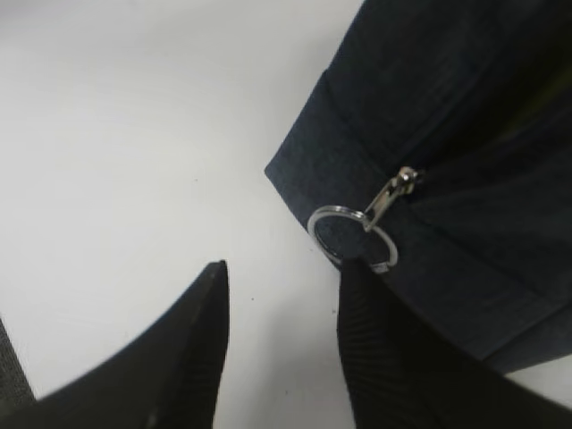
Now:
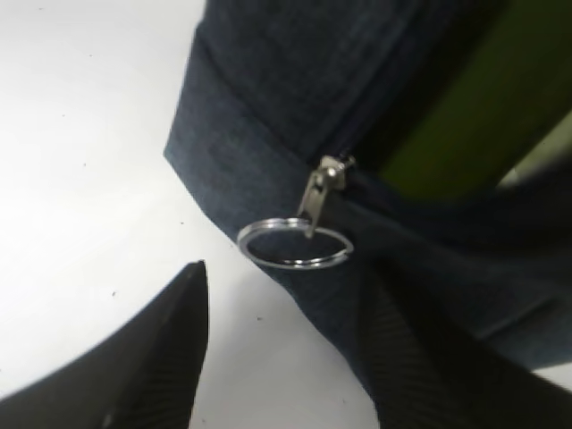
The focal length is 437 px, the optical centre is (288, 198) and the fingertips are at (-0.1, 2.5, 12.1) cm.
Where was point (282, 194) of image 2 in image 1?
[360, 199]
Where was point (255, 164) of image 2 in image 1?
[346, 176]
